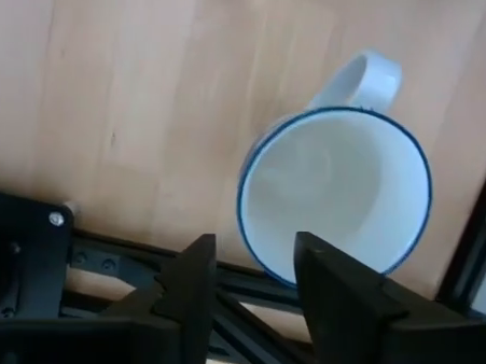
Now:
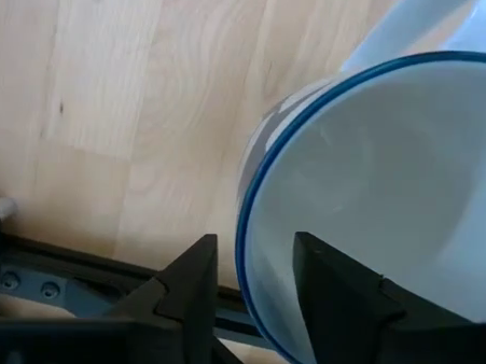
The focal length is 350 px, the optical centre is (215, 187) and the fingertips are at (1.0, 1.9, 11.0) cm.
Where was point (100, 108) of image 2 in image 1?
[140, 137]
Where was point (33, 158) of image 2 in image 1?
[94, 172]
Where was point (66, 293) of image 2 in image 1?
[119, 266]
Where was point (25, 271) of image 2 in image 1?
[91, 252]
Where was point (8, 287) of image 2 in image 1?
[78, 262]
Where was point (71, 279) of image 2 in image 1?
[123, 256]
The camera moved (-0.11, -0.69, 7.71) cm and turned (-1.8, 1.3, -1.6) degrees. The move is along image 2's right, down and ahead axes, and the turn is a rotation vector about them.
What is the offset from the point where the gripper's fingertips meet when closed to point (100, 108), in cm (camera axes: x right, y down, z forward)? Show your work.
In image 1: (140, 137)
Lens distortion: small
Without the rotation = (140, 137) rotated by (1.8, -1.3, 1.6) degrees = (133, 123)
Parallax in x = 133 − 100 = 33 px
Pixels from centre = 133 − 215 = -82 px
Depth = (focal length × move right − pixels from centre × move ahead) ÷ parallax = (350 × (-0.11) − (-82) × 7.71) ÷ 33 = (-38.5 − (-632.22)) ÷ 33 = 593.72 ÷ 33 = 18.0 cm
Right of the camera = (x − centre x) × depth ÷ focal length = (100 − 215) × 18.0 ÷ 350 = -5.9 cm
Down from the camera = (y − centre y) × depth ÷ focal length = (108 − 187) × 18.0 ÷ 350 = -4.1 cm
Offset = (right, down, depth) − fingertips = (-5.9, -4.1, 18.0) − (1.0, 1.9, 11.0) = (-6.9, -6.0, 7.0) cm
Between the fingers? no
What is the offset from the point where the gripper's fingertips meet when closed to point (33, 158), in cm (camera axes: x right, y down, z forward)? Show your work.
In image 1: (94, 172)
Lens distortion: small
Without the rotation = (94, 172) rotated by (1.8, -1.3, 1.6) degrees = (85, 157)
Parallax in x = 85 − 33 = 52 px
Pixels from centre = 85 − 215 = -130 px
Depth = (focal length × move right − pixels from centre × move ahead) ÷ parallax = (350 × (-0.11) − (-130) × 7.71) ÷ 52 = (-38.5 − (-1002.3)) ÷ 52 = 963.8 ÷ 52 = 18.5 cm
Right of the camera = (x − centre x) × depth ÷ focal length = (33 − 215) × 18.5 ÷ 350 = -9.6 cm
Down from the camera = (y − centre y) × depth ÷ focal length = (158 − 187) × 18.5 ÷ 350 = -1.5 cm
Offset = (right, down, depth) − fingertips = (-9.6, -1.5, 18.5) − (1.0, 1.9, 11.0) = (-10.6, -3.4, 7.5) cm
Between the fingers? no
